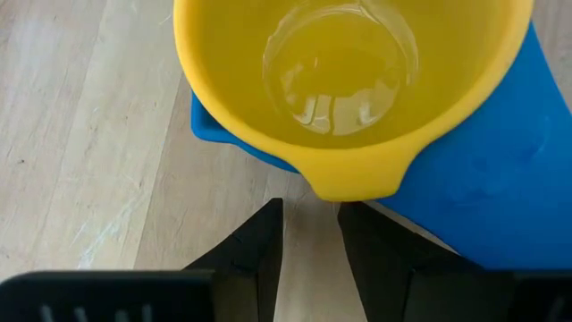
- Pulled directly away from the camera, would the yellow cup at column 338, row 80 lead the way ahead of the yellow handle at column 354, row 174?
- yes
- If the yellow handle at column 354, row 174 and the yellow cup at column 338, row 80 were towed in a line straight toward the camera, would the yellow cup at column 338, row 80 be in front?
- no
